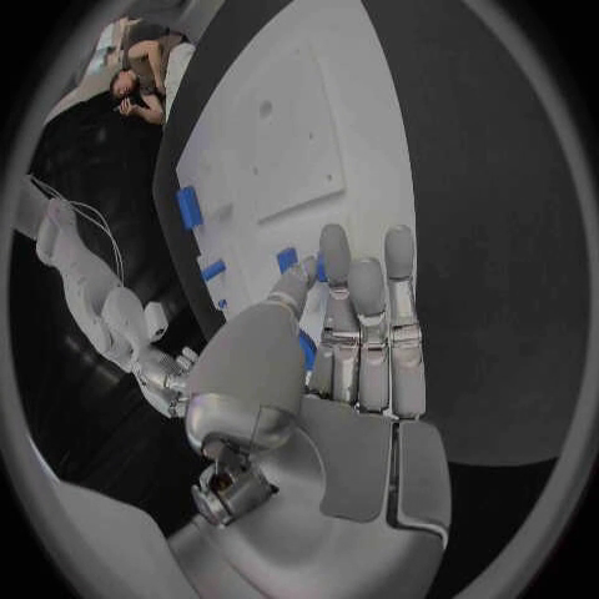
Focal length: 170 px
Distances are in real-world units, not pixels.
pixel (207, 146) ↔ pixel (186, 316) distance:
108.0 cm
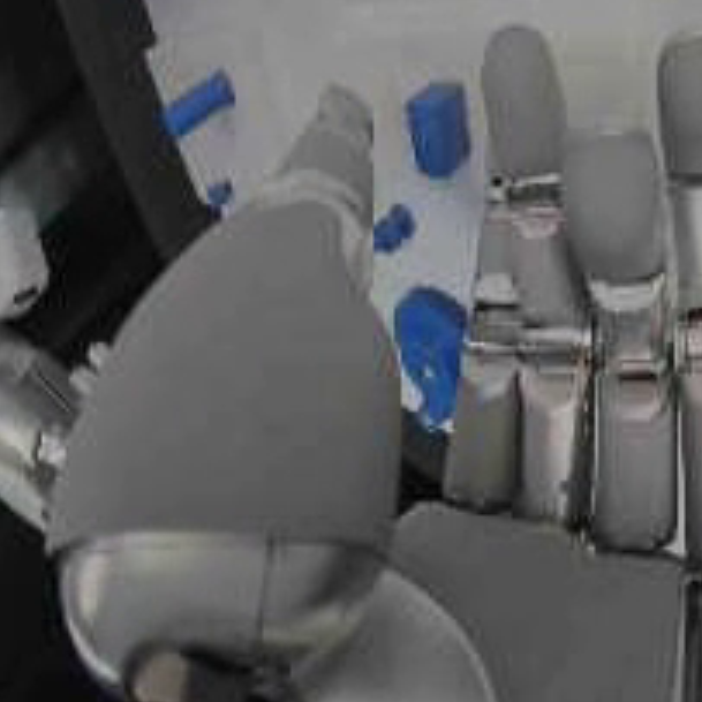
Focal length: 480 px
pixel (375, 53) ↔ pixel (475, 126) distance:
4.7 cm
